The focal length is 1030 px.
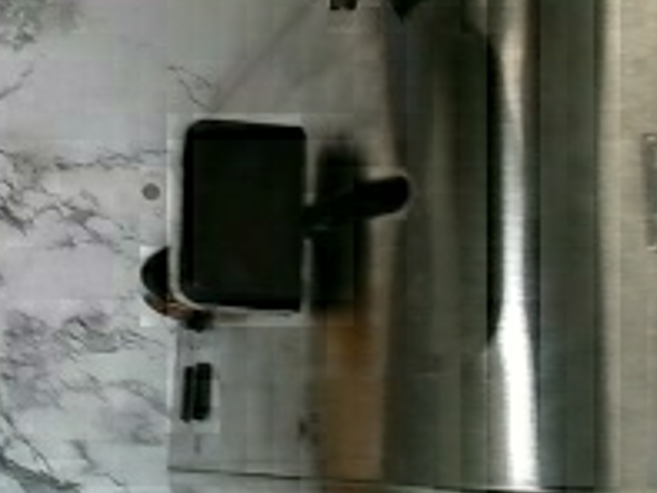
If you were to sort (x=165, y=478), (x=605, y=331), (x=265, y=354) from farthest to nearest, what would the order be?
1. (x=165, y=478)
2. (x=265, y=354)
3. (x=605, y=331)

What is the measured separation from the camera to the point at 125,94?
35.8cm

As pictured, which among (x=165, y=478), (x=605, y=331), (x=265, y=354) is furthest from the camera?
(x=165, y=478)

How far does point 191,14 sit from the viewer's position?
0.372 metres

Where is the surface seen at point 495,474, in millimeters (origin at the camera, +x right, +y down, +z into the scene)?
(28, 39, 186)

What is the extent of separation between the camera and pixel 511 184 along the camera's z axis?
192mm

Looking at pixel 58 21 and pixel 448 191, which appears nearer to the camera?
pixel 448 191

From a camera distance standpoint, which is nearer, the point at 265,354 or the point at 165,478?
the point at 265,354

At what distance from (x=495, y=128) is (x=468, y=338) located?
0.039 m

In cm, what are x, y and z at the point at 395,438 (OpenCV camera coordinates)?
(1.2, 3.5, 19.5)

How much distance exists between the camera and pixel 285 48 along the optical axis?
0.863 feet

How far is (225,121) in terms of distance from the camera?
209mm

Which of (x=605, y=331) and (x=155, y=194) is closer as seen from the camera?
(x=605, y=331)

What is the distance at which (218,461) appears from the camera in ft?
0.881

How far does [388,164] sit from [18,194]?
0.588ft

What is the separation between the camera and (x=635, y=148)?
19.3 cm

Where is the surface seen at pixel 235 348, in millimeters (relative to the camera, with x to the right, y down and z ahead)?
(-24, 26, 266)

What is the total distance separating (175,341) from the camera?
1.152 ft

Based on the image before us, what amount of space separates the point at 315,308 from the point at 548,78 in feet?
0.214

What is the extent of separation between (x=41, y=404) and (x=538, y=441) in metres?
0.193

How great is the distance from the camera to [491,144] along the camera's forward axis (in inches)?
7.63

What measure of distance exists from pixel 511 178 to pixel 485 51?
0.025 meters
